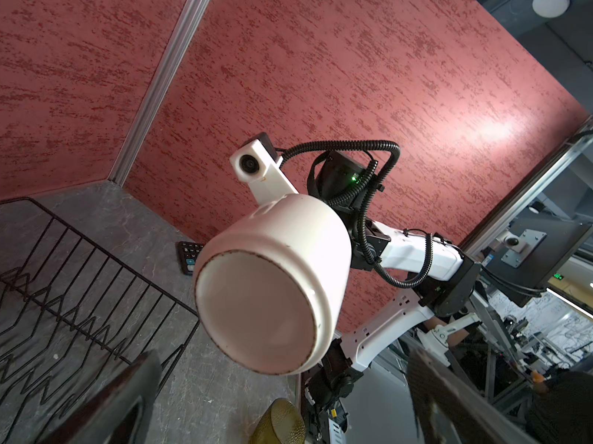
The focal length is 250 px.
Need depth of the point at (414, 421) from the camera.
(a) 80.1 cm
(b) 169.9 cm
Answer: (a) 80.1 cm
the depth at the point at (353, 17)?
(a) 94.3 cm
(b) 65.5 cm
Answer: (b) 65.5 cm
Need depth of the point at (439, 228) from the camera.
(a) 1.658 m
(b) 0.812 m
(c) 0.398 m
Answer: (b) 0.812 m
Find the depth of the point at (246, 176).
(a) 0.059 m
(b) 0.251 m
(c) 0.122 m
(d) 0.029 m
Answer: (b) 0.251 m
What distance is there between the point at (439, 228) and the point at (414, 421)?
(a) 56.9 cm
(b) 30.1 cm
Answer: (a) 56.9 cm
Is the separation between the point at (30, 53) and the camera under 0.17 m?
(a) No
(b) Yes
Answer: (a) No
